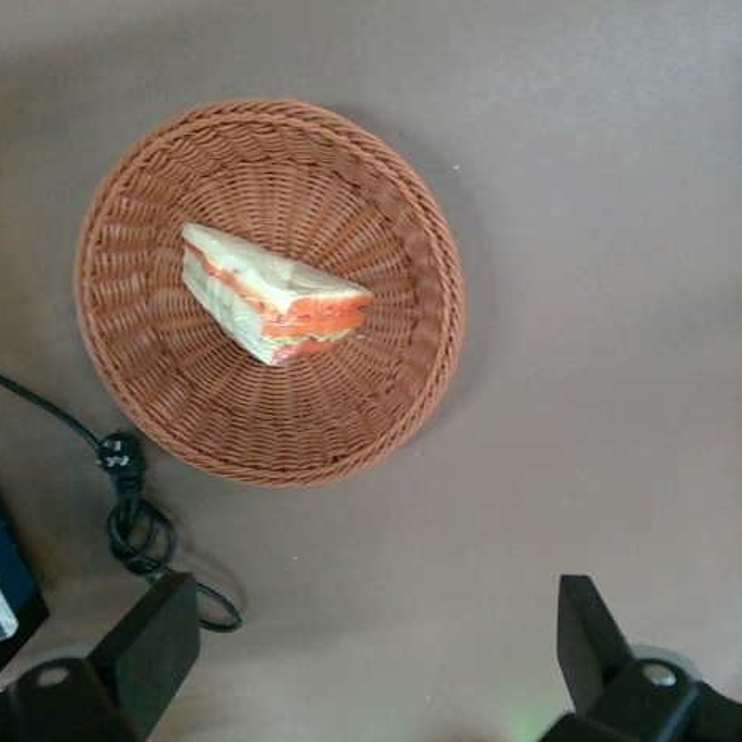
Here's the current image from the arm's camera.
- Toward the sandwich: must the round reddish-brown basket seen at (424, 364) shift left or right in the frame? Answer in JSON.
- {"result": "left"}
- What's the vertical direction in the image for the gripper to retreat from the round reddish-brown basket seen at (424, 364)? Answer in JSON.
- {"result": "down"}
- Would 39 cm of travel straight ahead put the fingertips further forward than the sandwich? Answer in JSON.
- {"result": true}
